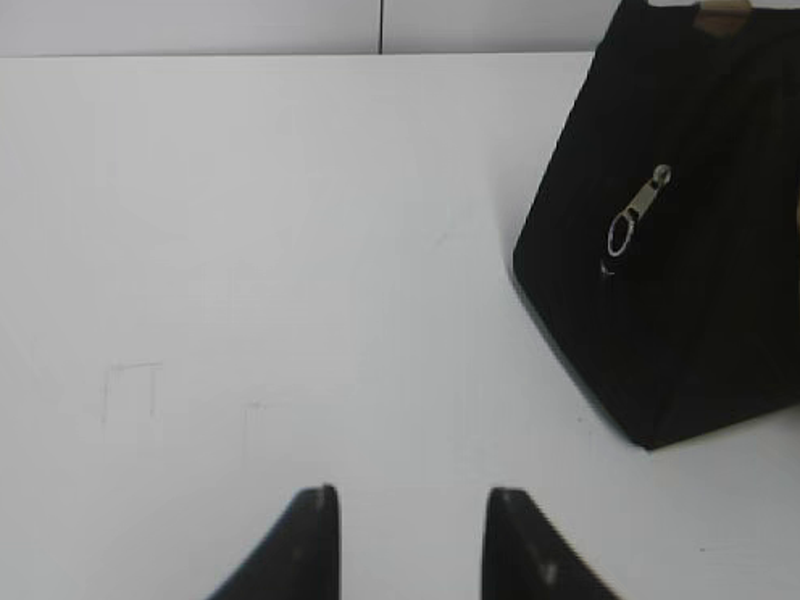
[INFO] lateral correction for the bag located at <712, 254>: right
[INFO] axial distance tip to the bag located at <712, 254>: 23.1cm
